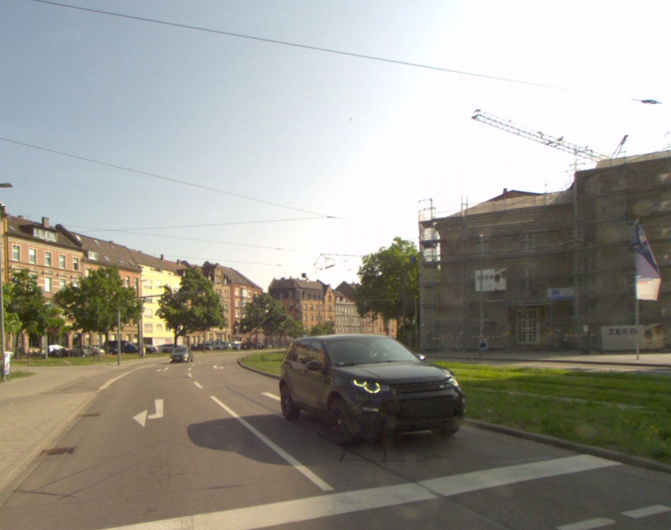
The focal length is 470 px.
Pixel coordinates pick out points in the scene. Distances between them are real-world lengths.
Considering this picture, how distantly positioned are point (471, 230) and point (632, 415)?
39.2 m

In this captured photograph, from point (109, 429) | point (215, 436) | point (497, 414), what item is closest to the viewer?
point (215, 436)

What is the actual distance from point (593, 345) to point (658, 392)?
1206 inches

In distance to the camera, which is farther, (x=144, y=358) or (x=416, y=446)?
(x=144, y=358)

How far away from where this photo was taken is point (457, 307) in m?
47.4

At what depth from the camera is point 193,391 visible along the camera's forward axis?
1596cm

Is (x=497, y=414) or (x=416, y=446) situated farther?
(x=497, y=414)

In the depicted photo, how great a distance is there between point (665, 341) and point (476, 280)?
46.6ft

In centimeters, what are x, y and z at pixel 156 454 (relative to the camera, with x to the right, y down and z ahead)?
(-279, 292, 663)

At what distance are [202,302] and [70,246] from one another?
21620 millimetres

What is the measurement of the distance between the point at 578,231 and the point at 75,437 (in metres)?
45.8

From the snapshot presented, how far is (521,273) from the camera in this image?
46.4 m

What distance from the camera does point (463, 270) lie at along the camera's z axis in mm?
46272

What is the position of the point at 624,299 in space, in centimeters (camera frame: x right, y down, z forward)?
(2237, 324, 4239)

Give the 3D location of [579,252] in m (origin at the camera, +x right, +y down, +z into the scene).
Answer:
(18.82, -0.50, 42.62)

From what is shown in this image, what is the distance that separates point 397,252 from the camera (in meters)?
75.5

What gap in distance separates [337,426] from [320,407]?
25.2 inches

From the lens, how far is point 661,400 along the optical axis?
1206cm

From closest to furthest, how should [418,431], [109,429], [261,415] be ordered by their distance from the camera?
[418,431] < [109,429] < [261,415]

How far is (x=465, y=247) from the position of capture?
4780 centimetres

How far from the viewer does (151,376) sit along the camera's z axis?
23.1 m

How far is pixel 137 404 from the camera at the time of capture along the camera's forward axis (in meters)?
12.6

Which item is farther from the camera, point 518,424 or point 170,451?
point 518,424
